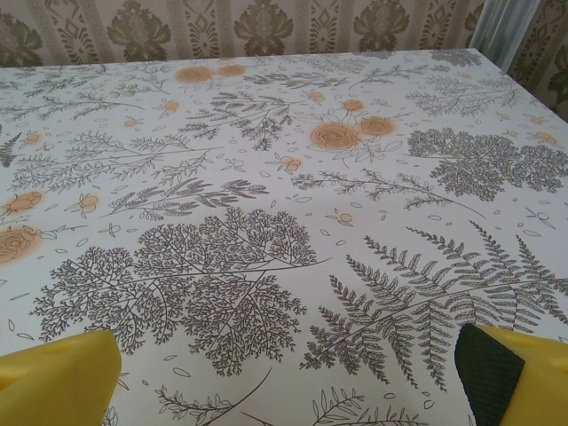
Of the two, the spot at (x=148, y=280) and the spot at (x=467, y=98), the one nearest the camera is the spot at (x=148, y=280).
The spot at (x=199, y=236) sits 9 in from the camera.
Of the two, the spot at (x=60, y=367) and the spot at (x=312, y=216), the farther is the spot at (x=312, y=216).
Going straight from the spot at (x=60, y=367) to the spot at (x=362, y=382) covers 5 in.
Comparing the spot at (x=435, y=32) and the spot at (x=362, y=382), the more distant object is the spot at (x=435, y=32).
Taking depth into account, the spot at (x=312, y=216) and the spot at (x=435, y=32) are 13 in apart.
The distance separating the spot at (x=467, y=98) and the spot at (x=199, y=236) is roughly 12 in.
